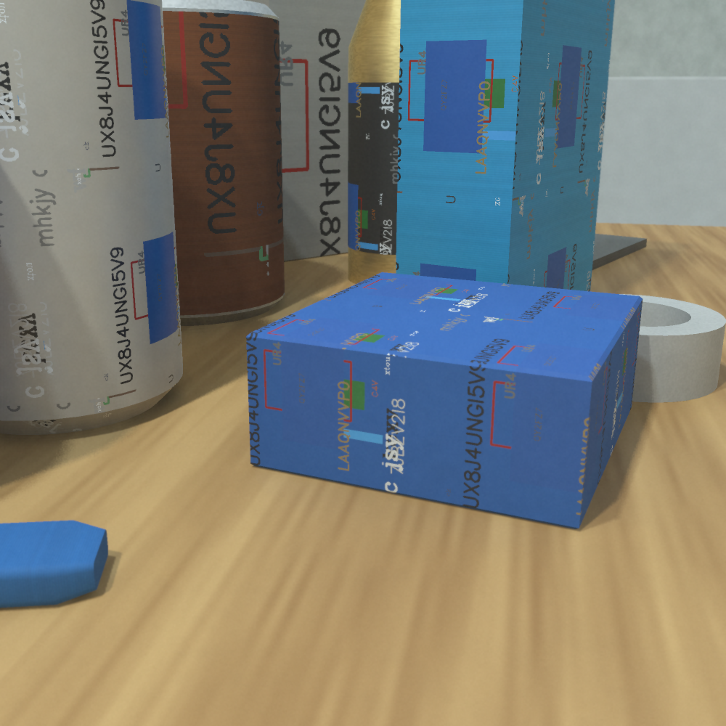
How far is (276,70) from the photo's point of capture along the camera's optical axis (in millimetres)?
314

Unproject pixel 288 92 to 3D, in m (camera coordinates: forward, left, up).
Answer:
(0.411, 0.035, 0.127)

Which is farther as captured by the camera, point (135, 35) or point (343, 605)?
point (135, 35)

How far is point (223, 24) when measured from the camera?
286 mm

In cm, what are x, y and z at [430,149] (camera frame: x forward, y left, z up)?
(26.6, -2.1, 6.5)

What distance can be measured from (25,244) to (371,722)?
5.19 inches

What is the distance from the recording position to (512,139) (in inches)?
9.92

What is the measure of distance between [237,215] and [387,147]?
8.3 centimetres

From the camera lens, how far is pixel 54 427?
211 millimetres

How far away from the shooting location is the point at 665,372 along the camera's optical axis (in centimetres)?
23.7

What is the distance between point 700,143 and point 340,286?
4.599 ft

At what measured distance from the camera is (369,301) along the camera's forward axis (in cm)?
21.6

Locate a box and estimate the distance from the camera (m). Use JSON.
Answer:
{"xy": [449, 392], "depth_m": 0.171}

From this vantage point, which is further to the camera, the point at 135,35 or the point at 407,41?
the point at 407,41

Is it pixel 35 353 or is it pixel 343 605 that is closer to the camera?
pixel 343 605

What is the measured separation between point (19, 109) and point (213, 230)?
119 millimetres

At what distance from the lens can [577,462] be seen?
0.540ft

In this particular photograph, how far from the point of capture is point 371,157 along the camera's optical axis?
362 mm
